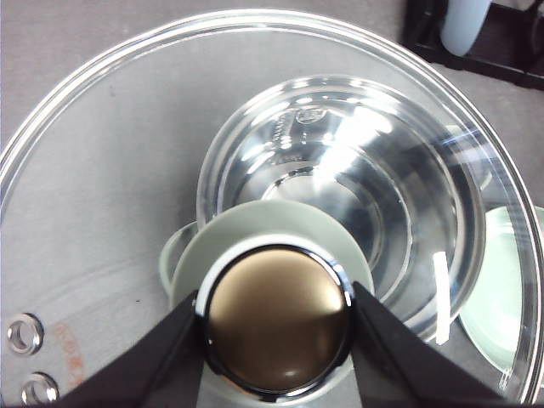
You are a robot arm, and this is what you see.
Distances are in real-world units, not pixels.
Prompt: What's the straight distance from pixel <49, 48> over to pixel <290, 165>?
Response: 0.347 m

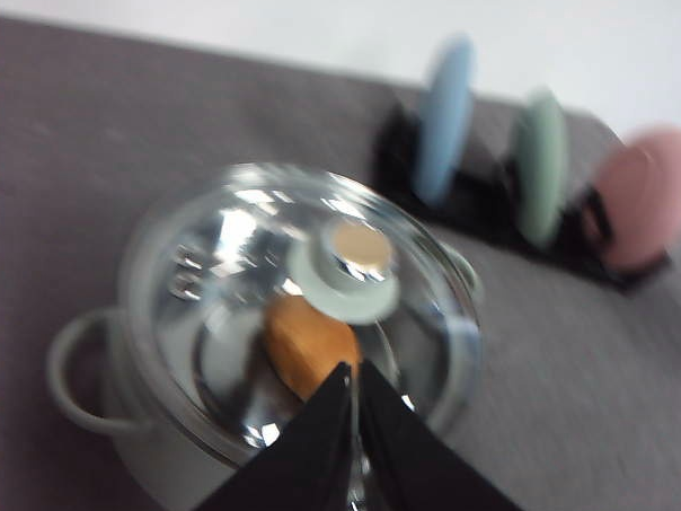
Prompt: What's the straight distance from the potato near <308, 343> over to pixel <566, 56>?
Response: 0.827 m

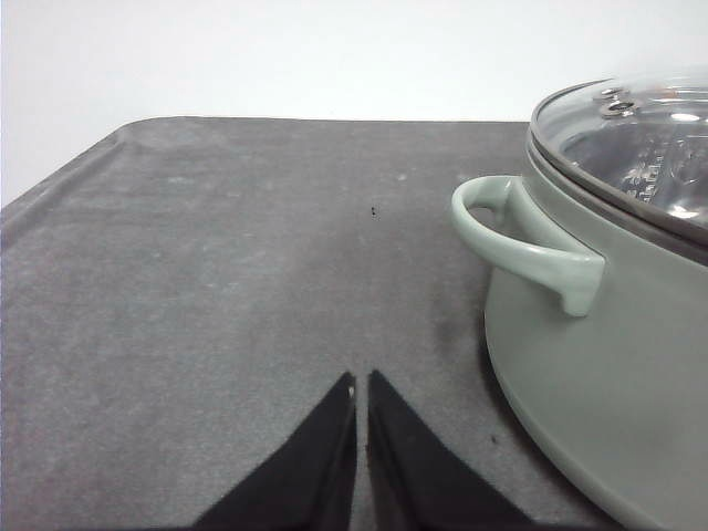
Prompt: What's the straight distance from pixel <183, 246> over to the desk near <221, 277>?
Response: 0.064 m

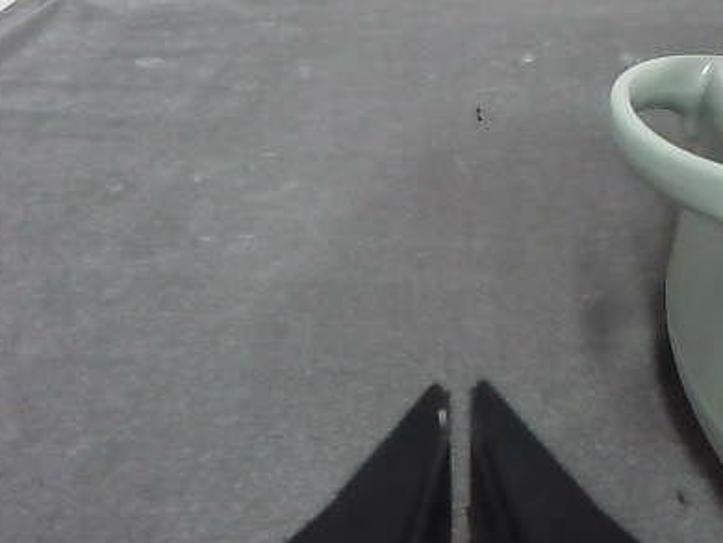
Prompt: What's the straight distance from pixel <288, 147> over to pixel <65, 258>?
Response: 0.126 m

